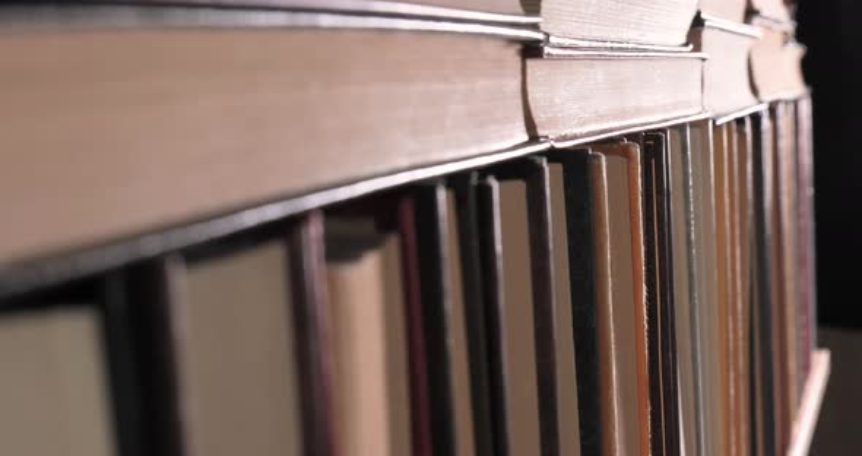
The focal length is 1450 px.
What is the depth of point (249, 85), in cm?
47.5
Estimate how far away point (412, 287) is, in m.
0.54
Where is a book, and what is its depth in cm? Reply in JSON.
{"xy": [609, 91], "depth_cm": 75.1}
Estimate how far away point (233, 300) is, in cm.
46.5
